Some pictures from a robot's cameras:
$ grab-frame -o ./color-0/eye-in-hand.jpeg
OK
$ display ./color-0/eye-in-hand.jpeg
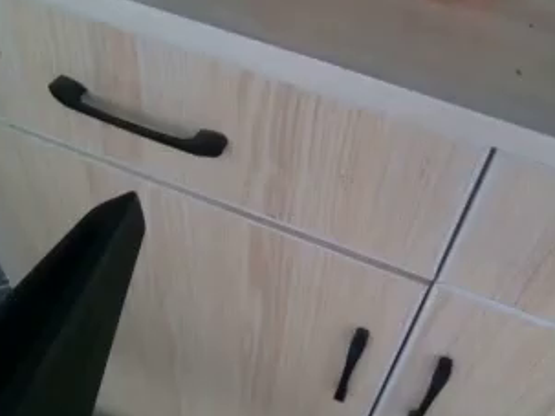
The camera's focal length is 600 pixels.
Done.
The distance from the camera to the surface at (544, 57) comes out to 32 cm.
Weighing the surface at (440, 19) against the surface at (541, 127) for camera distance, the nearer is the surface at (541, 127).
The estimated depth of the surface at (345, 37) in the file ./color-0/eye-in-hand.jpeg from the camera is 32 cm.
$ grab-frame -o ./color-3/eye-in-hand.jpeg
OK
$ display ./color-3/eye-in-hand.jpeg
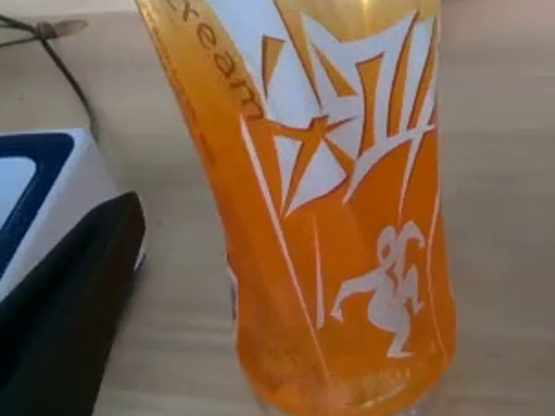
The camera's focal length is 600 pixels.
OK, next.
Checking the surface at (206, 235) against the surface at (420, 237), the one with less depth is the surface at (420, 237).
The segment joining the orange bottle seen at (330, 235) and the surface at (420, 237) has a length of 3 cm.
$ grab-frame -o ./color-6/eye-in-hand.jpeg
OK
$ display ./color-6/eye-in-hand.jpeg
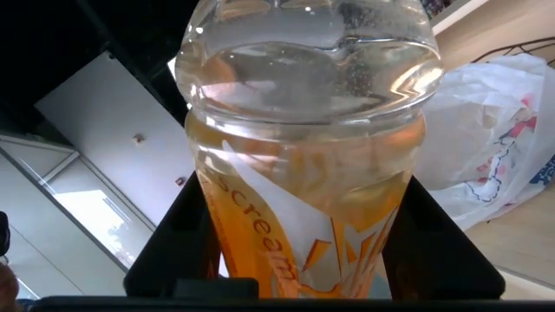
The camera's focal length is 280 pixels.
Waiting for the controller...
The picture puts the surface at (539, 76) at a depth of 34 cm.
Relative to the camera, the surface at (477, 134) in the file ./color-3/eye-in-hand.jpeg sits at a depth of 29 cm.
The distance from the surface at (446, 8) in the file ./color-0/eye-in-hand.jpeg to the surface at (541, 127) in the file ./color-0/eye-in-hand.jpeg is 10 cm.
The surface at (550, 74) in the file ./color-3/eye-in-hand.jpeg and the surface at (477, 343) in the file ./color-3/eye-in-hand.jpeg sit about 20 cm from each other.
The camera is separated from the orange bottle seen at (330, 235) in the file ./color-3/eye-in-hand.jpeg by 14 cm.
